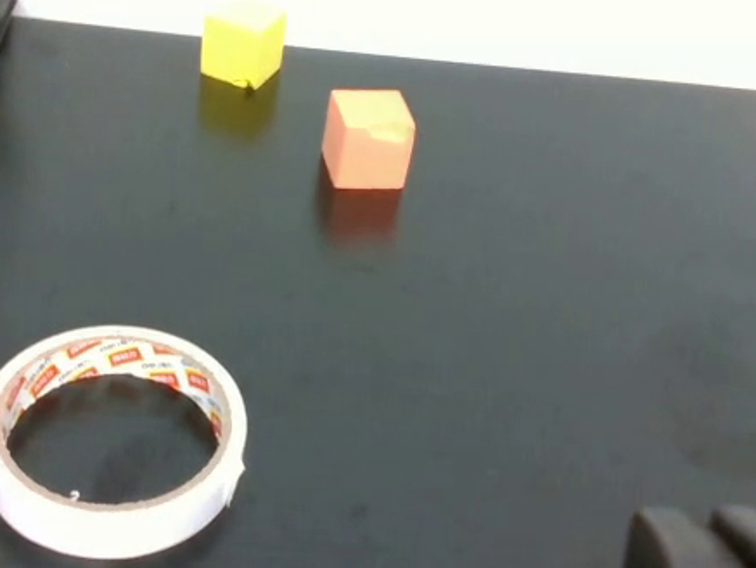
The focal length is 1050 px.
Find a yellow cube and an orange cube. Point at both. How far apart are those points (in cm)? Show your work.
Yellow cube: pixel (244, 44), depth ≈ 59.4 cm
Orange cube: pixel (369, 135), depth ≈ 52.9 cm
Gap across the image ≈ 9.0 cm
Depth gap = 59.4 - 52.9 = 6.5 cm
Straight-line distance = √(gap across the image² + depth gap²) = √(9.0² + 6.5²) = 11.1 cm
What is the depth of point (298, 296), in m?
0.48
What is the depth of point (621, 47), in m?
0.69
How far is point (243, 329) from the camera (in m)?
0.45
